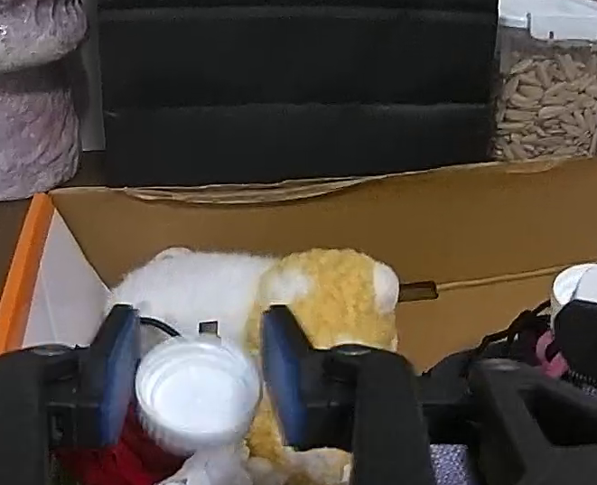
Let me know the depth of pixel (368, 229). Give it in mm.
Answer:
328 millimetres
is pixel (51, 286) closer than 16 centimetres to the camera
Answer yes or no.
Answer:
no
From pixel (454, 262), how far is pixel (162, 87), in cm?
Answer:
20.6 centimetres
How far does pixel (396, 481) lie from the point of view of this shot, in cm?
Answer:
7.2 centimetres
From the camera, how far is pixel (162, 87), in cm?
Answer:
40.6 centimetres
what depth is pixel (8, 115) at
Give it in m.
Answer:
0.405 metres
